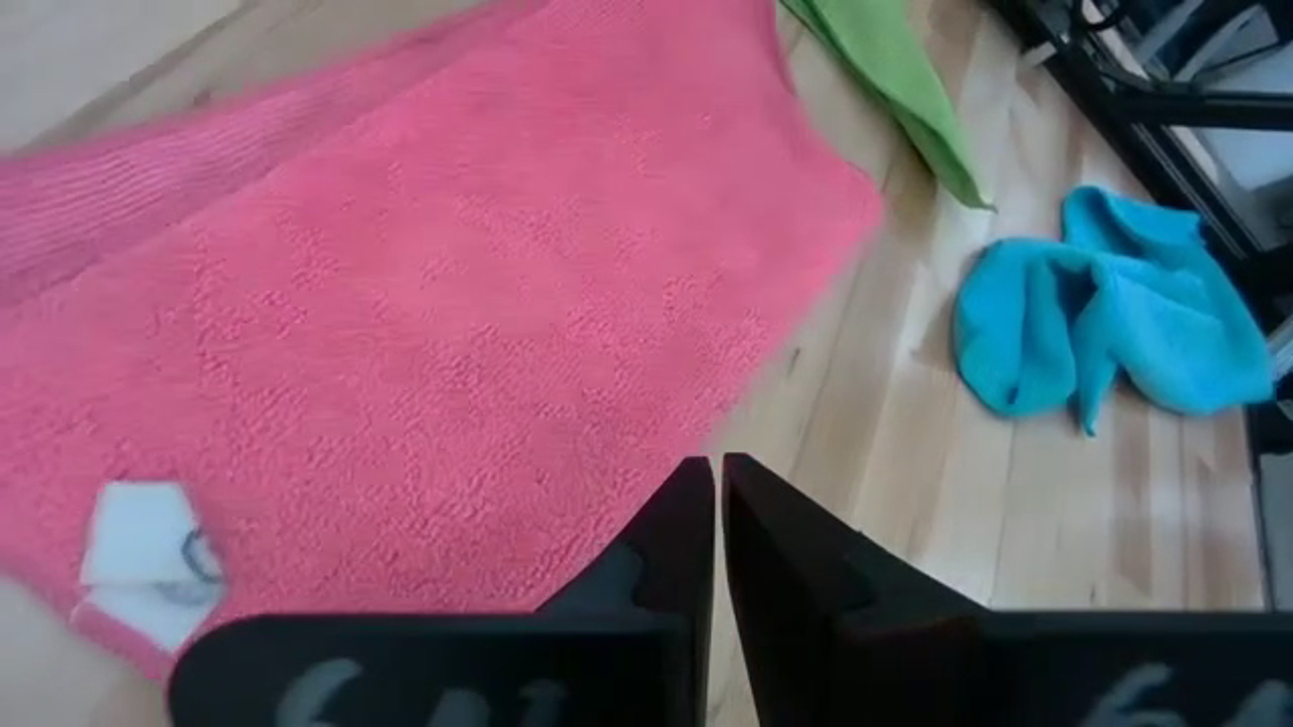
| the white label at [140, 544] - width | 3.1 centimetres |
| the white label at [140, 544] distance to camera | 13.8 centimetres |
